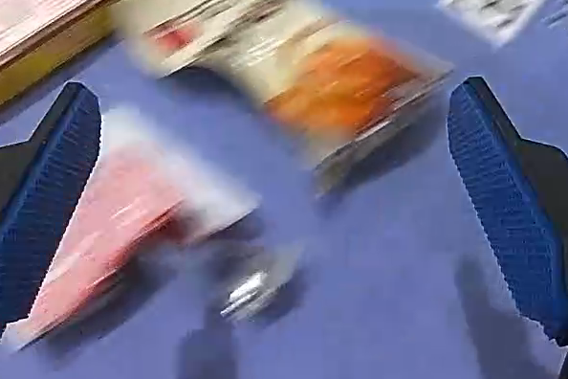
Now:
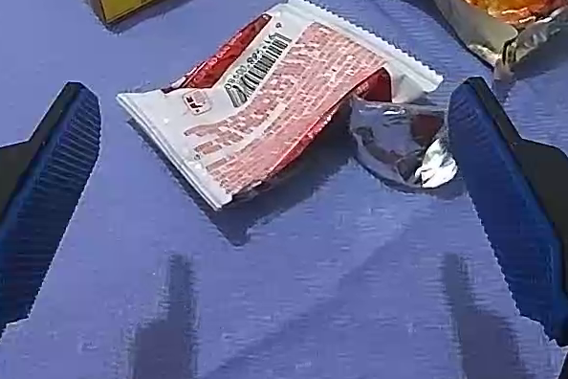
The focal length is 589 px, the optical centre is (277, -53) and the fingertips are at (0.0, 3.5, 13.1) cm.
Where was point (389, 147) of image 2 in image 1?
[193, 281]
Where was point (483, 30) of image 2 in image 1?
[309, 137]
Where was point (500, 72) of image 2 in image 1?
[328, 184]
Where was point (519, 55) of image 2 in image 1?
[354, 162]
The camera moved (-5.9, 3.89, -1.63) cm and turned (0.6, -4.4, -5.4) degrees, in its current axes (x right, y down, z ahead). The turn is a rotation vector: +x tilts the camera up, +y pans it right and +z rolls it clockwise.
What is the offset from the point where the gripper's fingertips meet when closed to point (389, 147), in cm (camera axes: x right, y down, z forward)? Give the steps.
Same point in image 1: (193, 281)
Lens distortion: too large to triangulate
Estimated depth: about 17.4 cm
Right of the camera: about 3.5 cm
Down from the camera: about 6.3 cm
Offset = (right, down, depth) - fingertips = (3.5, 6.3, 17.4) - (0.0, 3.5, 13.1) = (3.5, 2.8, 4.3) cm
Between the fingers? no
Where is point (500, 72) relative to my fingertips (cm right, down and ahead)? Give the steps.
Same point in image 1: (328, 184)
Lens distortion: too large to triangulate
Estimated depth: about 20.3 cm
Right of the camera: about 8.2 cm
Down from the camera: about 4.6 cm
Offset = (right, down, depth) - fingertips = (8.2, 4.6, 20.3) - (0.0, 3.5, 13.1) = (8.2, 1.1, 7.2) cm
Between the fingers? no
